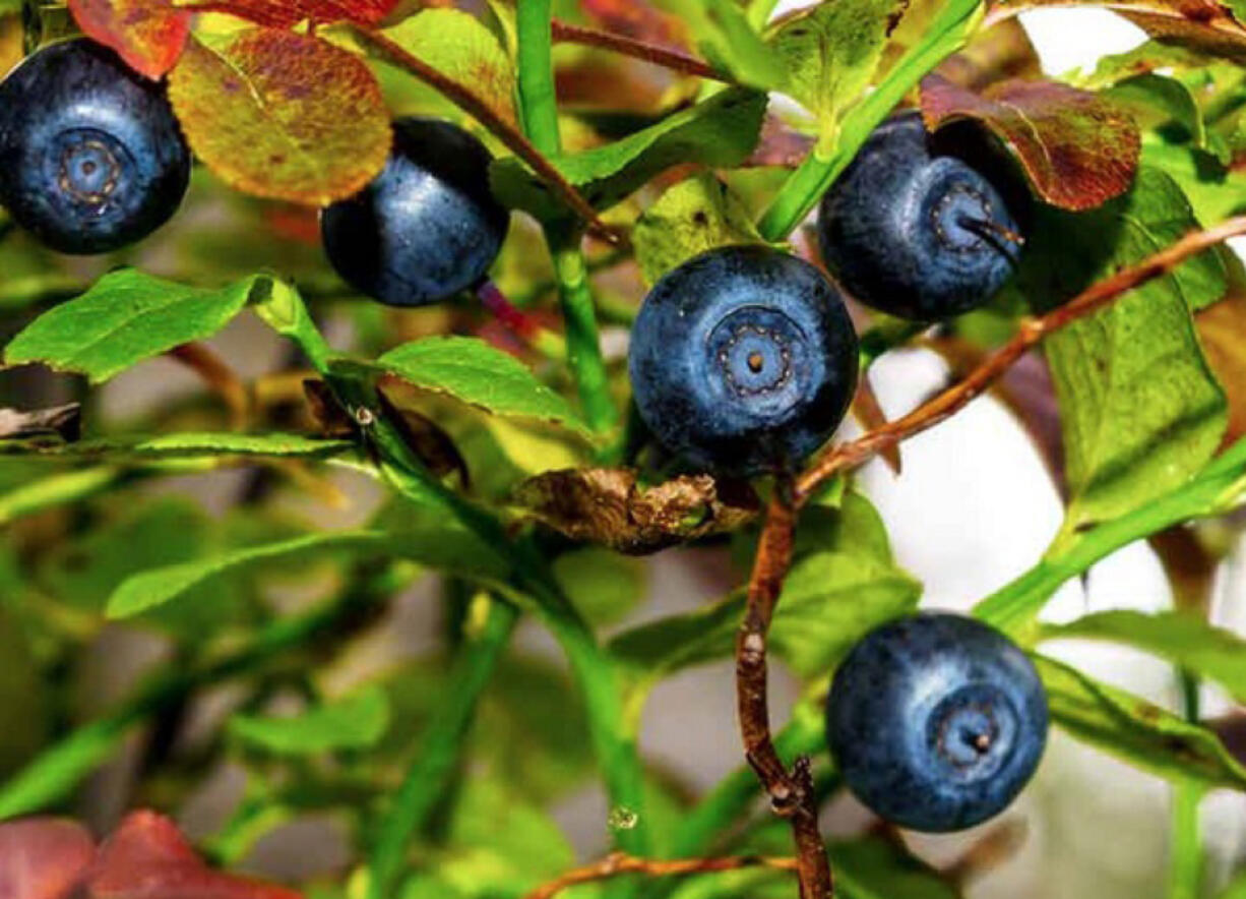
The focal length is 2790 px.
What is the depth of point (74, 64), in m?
0.100
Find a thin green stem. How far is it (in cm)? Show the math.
Location: (530, 589)
Endpoints: (343, 368), (645, 850)
Span in pixels = sqrt((645 - 343)^2 + (850 - 368)^2) = 569 px
Actual span: about 2.3 cm
Depth = focal length * actual span / span in pixels = 2790 * 2.3 / 569 = 11.3 cm
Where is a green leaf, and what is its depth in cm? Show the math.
Location: (1126, 351)
Endpoints: (1136, 505), (1139, 174)
Span in pixels = sqrt((1139 - 1136)^2 + (505 - 174)^2) = 331 px
Actual span: about 1.3 cm
Depth = focal length * actual span / span in pixels = 2790 * 1.3 / 331 = 11.0 cm
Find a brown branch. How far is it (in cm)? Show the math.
Location: (492, 125)
Endpoints: (356, 27), (619, 237)
Span in pixels = sqrt((619 - 356)^2 + (237 - 27)^2) = 337 px
Actual span: about 1.2 cm
Depth = focal length * actual span / span in pixels = 2790 * 1.2 / 337 = 9.9 cm
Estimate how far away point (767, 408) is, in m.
0.096
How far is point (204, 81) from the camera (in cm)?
9.4
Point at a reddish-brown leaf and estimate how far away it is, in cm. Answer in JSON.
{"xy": [634, 506], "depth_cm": 9.6}
